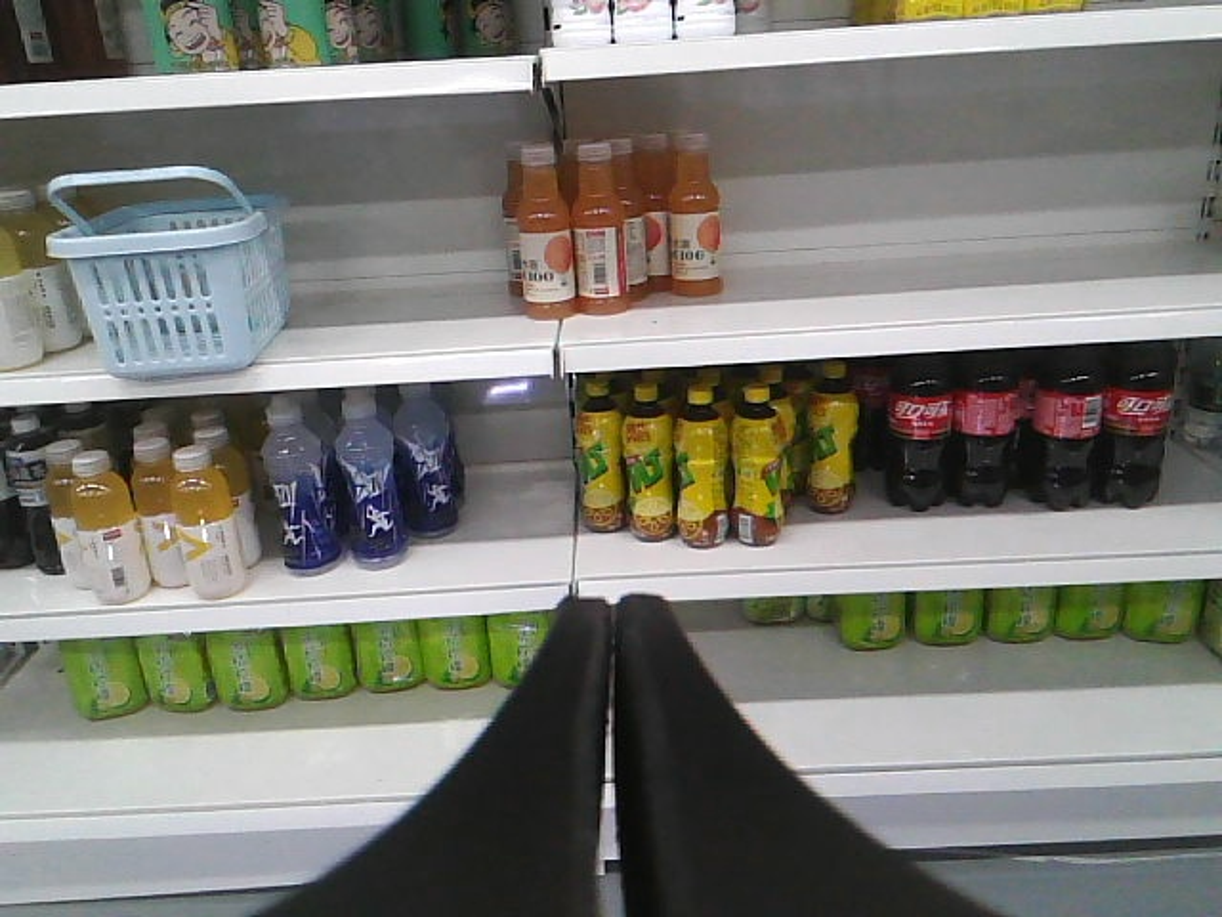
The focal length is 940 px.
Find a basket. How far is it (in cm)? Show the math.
Position in the image: (180, 281)
Endpoints: (74, 275), (285, 270)
Size in pixels = sqrt((285 - 74)^2 + (275 - 270)^2) = 211 px
True size: about 23.6 cm
Depth = focal length * true size / size in pixels = 940 * 23.6 / 211 = 105.1 cm
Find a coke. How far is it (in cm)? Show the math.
Position in the image: (1138, 392)
Endpoints: (1105, 419), (1167, 427)
Size in pixels = sqrt((1167 - 1105)^2 + (427 - 419)^2) = 63 px
True size: about 7.6 cm
Depth = focal length * true size / size in pixels = 940 * 7.6 / 63 = 113.4 cm
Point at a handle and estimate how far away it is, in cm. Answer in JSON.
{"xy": [58, 186], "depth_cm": 92.9}
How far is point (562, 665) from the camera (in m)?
0.096
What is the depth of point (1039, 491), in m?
1.243
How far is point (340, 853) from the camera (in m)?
1.227
